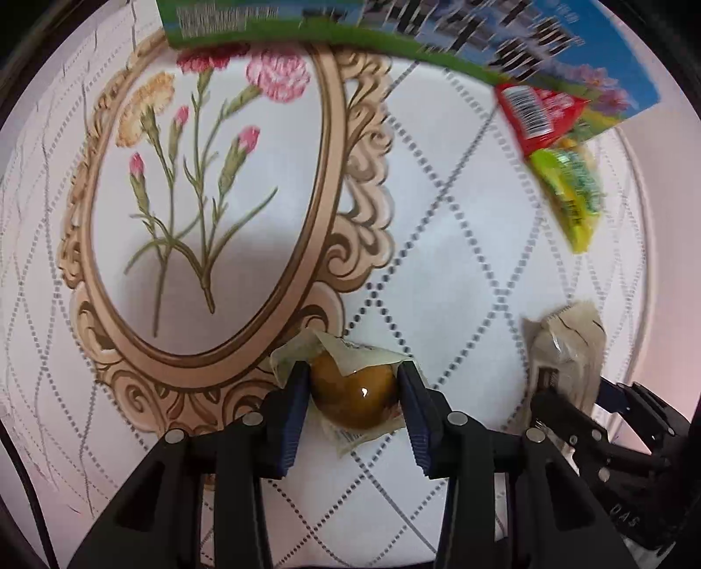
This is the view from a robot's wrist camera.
I'd like the distance from the camera to the surface at (302, 507).
a. 36 mm
b. 65 mm
c. 117 mm
d. 211 mm
c. 117 mm
Estimate depth: the surface at (471, 182).
a. 123 mm
b. 192 mm
a. 123 mm
Guess how far the surface at (407, 221) is from the lens.
a. 38 mm
b. 82 mm
c. 120 mm
d. 56 mm
c. 120 mm
What's the camera depth reading for the surface at (546, 239)?
a. 130 mm
b. 209 mm
a. 130 mm
How far is the surface at (407, 333) from me, looking through this camera?
a. 122 mm
b. 59 mm
a. 122 mm
Camera-to-surface at (441, 360) range?
a. 86 mm
b. 124 mm
b. 124 mm
distance camera the surface at (433, 135)
a. 60 mm
b. 120 mm
c. 30 mm
d. 241 mm
b. 120 mm
